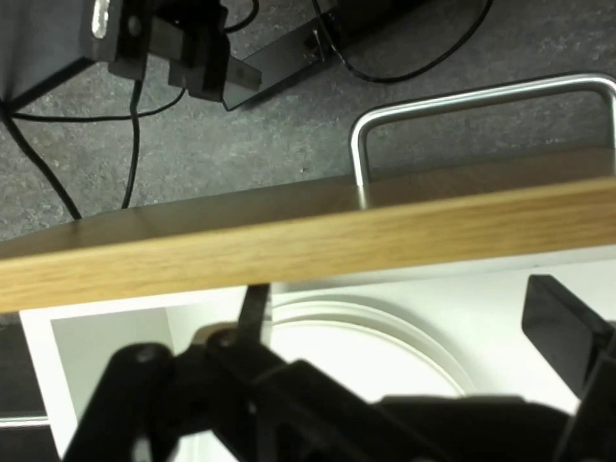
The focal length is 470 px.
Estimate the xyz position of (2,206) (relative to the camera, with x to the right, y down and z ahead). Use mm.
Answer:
(-731, -59, 1117)

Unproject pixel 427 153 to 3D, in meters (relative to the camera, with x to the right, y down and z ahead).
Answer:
(0.241, -0.157, 0.957)

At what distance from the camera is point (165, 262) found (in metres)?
0.139

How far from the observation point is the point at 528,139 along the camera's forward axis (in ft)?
3.046

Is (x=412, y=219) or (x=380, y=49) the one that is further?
(x=380, y=49)

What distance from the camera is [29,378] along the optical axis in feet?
2.092

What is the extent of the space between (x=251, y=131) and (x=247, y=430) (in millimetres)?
940

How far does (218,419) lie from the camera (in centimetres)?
11.6

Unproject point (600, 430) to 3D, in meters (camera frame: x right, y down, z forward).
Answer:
(0.048, 0.033, 0.078)

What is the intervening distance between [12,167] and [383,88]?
867 mm

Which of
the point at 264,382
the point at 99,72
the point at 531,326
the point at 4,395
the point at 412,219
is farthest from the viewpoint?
the point at 99,72

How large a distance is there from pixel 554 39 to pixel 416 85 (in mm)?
258

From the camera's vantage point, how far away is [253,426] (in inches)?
3.95

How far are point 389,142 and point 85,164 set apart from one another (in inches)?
26.87

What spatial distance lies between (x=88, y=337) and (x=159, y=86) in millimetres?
890

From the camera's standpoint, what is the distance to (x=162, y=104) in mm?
1016

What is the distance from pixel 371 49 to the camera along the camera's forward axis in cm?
93.3

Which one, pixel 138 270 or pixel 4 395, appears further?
pixel 4 395

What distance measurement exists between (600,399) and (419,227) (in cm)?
5.5

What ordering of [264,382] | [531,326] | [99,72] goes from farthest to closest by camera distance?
1. [99,72]
2. [531,326]
3. [264,382]

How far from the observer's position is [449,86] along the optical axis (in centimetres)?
92.7

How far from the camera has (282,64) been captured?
0.936 meters
